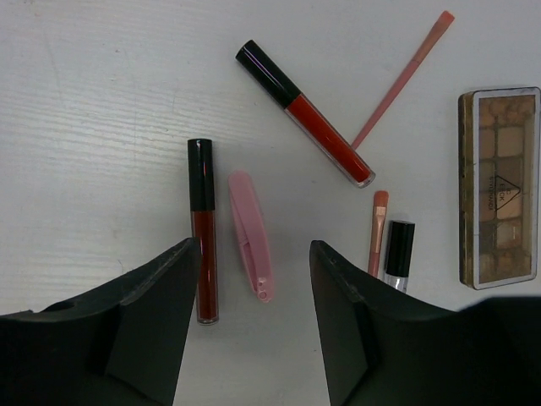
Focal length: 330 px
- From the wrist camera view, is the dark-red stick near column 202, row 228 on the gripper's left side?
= Yes.
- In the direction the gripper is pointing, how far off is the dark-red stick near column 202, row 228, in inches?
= 0.9
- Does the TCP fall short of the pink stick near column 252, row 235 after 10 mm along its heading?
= Yes.
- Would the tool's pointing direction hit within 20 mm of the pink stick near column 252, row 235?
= No.
